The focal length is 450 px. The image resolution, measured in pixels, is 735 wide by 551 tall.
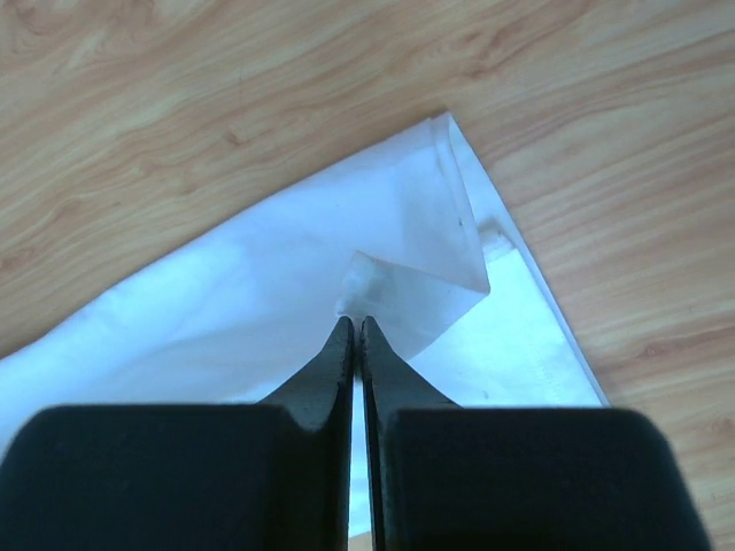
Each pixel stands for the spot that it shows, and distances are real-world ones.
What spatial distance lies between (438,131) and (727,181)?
0.13 metres

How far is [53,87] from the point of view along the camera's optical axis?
9.30 inches

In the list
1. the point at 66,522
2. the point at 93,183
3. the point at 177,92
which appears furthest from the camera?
the point at 93,183

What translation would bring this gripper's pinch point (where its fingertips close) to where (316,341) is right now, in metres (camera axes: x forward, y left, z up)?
(0.098, 0.024, -0.017)

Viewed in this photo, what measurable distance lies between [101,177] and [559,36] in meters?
0.24

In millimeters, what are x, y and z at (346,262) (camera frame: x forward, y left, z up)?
(233, 8, 6)

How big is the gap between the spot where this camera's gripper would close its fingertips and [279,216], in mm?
107

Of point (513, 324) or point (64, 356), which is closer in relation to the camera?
point (513, 324)

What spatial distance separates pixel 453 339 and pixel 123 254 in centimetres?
19.5

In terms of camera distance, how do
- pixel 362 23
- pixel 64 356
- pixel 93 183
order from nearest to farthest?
pixel 362 23 → pixel 93 183 → pixel 64 356

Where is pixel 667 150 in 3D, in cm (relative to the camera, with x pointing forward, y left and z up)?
(19.7, -13.7, 5.5)

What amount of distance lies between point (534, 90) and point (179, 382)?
254 mm

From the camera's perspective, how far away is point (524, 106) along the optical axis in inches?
7.91

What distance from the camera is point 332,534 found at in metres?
0.07

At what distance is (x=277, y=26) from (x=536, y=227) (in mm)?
157

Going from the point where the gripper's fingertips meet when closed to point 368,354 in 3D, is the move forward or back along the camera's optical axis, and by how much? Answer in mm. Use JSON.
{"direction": "back", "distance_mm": 37}

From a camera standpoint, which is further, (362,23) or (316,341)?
(316,341)

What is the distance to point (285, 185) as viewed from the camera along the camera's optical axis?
0.23 m

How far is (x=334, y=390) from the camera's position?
8.8cm

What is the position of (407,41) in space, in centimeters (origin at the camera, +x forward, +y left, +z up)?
(20.1, -2.0, 10.6)

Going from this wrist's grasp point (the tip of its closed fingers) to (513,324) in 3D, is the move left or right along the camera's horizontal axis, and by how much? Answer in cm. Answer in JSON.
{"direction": "right", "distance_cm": 7.9}

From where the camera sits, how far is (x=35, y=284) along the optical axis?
275mm

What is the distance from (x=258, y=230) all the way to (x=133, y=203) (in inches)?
2.99

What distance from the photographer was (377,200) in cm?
22.1

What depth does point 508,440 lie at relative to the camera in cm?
3.3

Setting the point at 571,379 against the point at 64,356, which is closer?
the point at 571,379

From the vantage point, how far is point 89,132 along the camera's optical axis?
240mm
